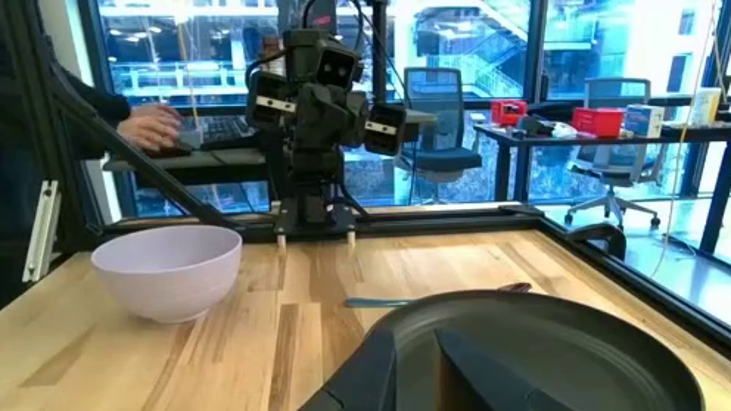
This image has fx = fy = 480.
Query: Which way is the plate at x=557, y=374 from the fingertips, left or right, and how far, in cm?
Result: 14.6 right
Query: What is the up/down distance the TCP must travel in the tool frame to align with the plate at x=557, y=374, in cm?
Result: 17.4 down
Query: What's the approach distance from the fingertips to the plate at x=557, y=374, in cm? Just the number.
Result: 25.6
